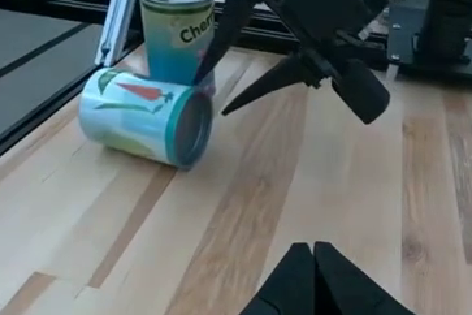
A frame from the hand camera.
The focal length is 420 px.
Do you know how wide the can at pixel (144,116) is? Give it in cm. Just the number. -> 5.9
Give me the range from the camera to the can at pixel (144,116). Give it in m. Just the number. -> 0.310
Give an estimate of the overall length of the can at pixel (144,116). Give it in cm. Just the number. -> 10.2
